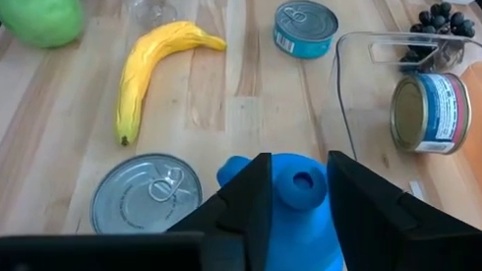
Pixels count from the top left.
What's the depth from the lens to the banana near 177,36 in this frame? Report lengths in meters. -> ~0.380 meters
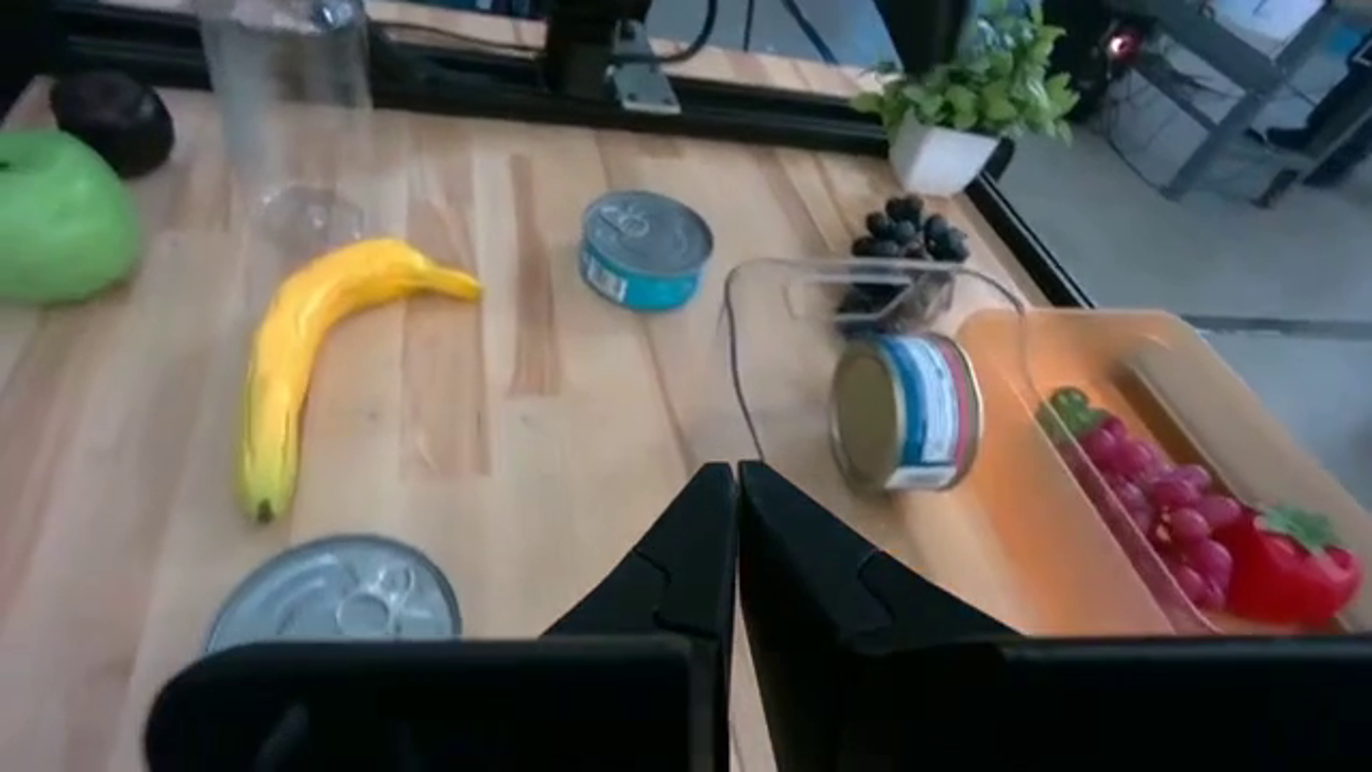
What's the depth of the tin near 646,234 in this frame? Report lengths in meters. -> ~0.447 meters
